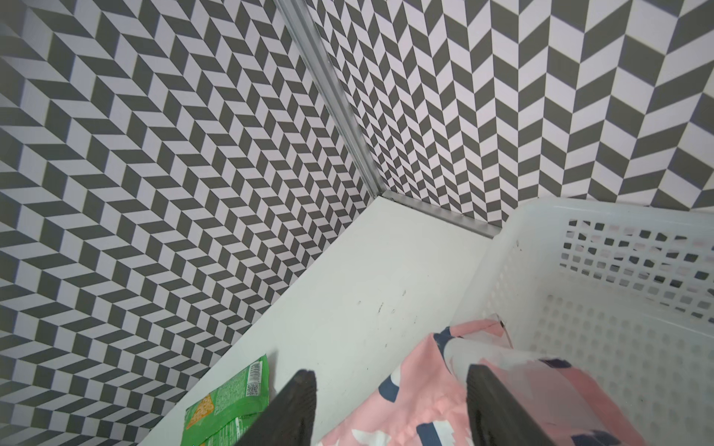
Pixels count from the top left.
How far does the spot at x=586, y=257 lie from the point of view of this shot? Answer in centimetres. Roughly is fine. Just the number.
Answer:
28
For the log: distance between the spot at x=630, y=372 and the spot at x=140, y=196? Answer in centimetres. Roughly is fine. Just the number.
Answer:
60
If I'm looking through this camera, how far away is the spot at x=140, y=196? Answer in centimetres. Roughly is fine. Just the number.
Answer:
35
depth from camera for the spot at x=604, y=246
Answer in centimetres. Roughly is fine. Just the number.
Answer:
26
